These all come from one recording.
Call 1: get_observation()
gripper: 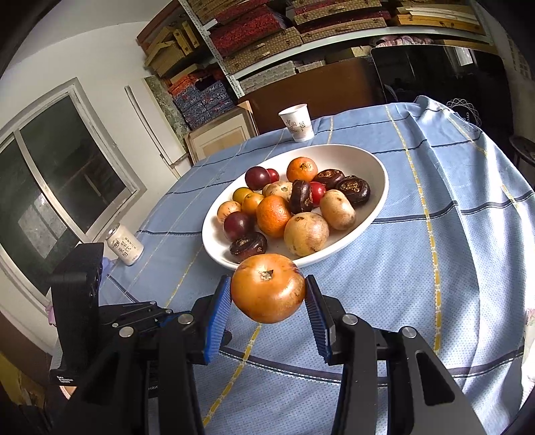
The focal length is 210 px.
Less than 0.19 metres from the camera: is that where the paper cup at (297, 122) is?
no

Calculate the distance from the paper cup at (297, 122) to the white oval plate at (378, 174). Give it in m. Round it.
roughly 0.29 metres

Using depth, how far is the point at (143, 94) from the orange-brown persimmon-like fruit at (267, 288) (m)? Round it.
roughly 1.81 metres

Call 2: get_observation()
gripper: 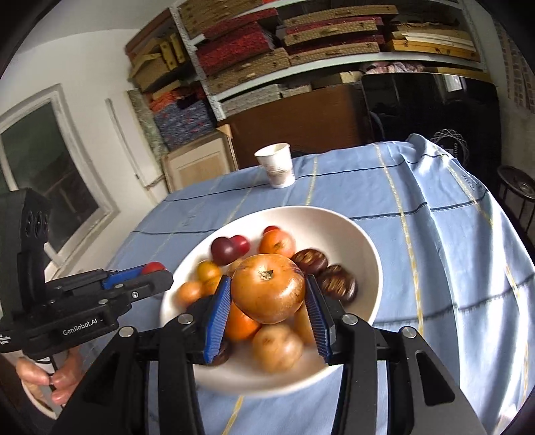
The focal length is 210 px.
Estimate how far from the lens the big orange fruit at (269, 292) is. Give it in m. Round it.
roughly 0.11 metres

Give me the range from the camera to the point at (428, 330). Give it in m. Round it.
roughly 0.13 metres

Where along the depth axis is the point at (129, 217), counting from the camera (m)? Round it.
roughly 1.24 metres

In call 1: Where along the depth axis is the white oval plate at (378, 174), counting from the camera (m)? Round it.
roughly 0.22 metres

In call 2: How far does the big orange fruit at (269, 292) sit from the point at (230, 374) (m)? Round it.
roughly 0.12 metres

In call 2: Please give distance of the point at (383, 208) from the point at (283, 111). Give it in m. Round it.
roughly 1.03 metres

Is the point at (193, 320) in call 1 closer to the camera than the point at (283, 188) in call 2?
yes

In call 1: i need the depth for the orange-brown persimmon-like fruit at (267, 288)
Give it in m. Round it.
roughly 0.11 metres

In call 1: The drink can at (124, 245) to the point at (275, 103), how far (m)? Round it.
roughly 1.21 metres

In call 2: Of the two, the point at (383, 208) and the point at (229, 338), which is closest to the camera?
the point at (229, 338)

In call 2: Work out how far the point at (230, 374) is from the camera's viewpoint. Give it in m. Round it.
roughly 0.15 metres

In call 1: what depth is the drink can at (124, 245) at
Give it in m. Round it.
roughly 0.37 metres

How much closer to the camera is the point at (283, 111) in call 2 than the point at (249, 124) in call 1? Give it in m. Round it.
0.19 metres

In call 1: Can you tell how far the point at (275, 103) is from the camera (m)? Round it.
roughly 1.16 metres

